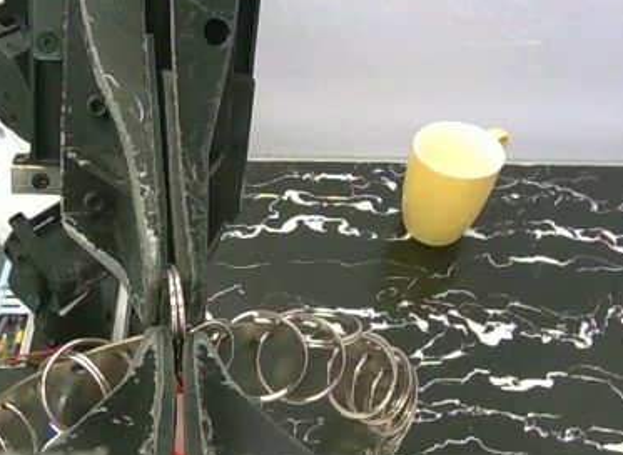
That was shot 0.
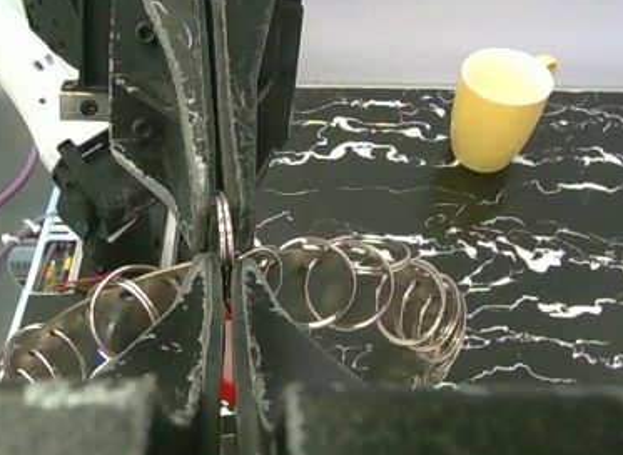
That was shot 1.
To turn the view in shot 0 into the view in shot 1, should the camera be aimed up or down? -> Down
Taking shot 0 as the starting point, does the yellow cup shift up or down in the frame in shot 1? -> Up
